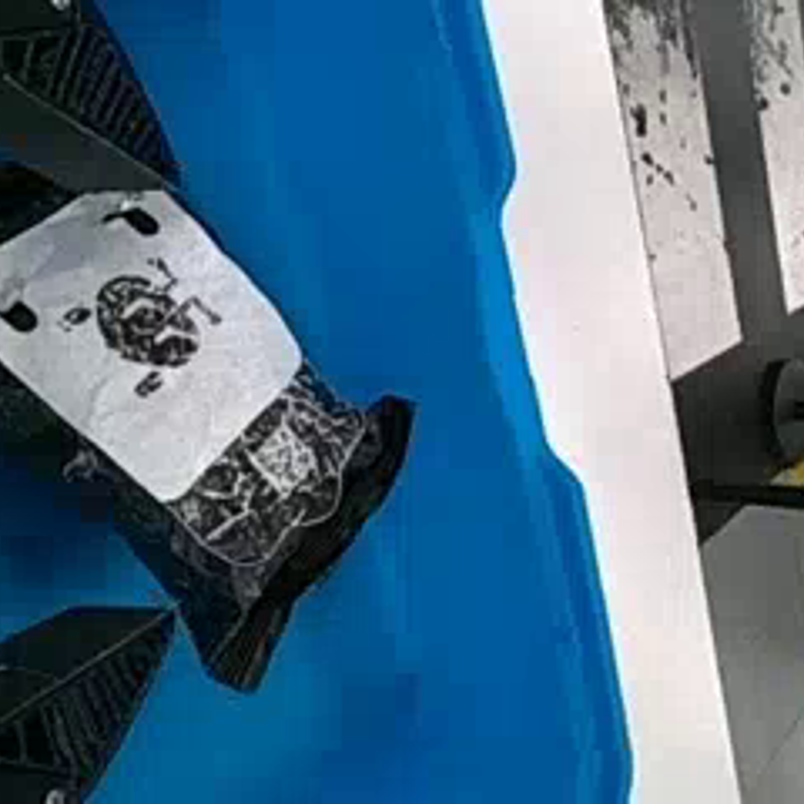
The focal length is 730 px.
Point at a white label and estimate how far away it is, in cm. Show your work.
Location: (118, 313)
Endpoints: (37, 230), (238, 431)
Size in the image = √((238 − 37)² + (431 − 230)²) = 284 px
Physical size ≈ 6.2 cm
Depth = focal length × physical size ÷ size in the image = 730 × 6.2 ÷ 284 = 15.9 cm
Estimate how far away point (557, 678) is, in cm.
22.3
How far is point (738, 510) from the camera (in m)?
2.049
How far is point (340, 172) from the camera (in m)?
0.210
